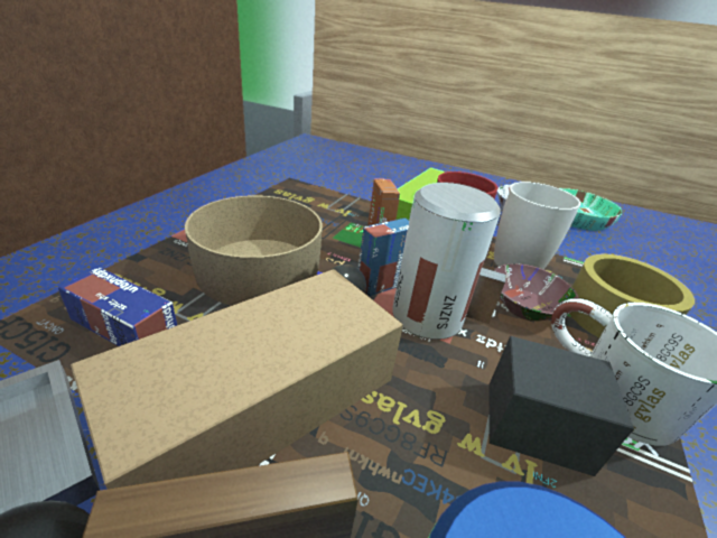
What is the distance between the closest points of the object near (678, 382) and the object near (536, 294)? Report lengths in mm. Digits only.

12

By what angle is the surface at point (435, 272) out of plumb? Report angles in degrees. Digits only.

0

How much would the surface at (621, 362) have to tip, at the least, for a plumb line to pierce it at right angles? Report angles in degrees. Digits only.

88

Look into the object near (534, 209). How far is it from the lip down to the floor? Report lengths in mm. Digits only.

85

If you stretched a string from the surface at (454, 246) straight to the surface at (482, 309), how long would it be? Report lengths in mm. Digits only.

105

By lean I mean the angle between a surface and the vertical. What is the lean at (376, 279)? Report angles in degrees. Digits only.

0

